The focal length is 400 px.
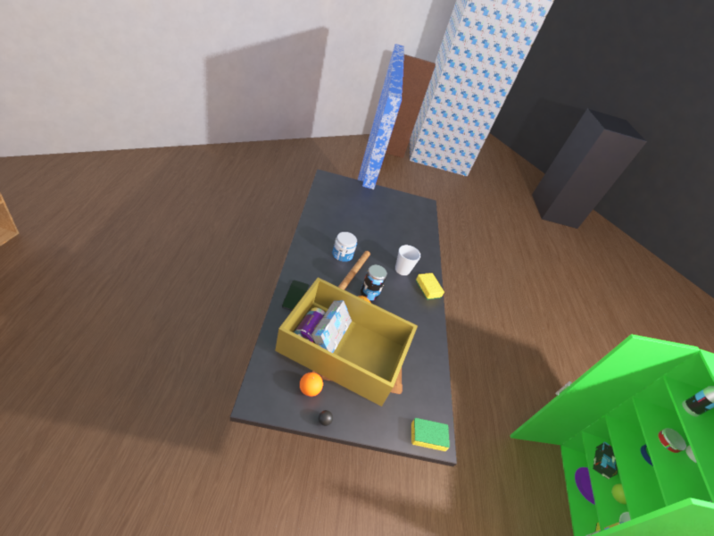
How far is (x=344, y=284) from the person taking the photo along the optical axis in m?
1.523

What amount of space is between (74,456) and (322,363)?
1096mm

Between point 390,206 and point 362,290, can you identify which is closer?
point 362,290

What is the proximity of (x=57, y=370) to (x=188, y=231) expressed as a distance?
1043 millimetres

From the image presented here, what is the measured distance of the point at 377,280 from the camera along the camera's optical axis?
145.5cm

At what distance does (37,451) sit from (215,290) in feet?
3.283

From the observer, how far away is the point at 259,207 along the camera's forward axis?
2804mm

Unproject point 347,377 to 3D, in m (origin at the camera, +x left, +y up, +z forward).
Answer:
(0.029, -0.333, 1.208)

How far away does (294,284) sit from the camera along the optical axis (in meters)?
1.486

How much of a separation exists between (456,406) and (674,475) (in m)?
0.880

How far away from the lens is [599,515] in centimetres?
163.1

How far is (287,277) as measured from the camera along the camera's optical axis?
1.515m

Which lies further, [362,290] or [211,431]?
[211,431]

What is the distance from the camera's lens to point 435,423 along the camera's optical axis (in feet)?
3.922

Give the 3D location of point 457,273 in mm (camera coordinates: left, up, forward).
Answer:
(-708, -41, 2800)

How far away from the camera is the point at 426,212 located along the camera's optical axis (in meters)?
2.059

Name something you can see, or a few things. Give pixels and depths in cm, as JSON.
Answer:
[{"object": "cup", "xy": [404, 263], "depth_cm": 162.2}, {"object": "phone", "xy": [294, 295], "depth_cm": 145.1}, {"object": "sponge", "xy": [430, 434], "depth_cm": 116.7}, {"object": "jar", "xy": [310, 323], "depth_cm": 129.3}]

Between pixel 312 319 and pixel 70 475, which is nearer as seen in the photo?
pixel 312 319
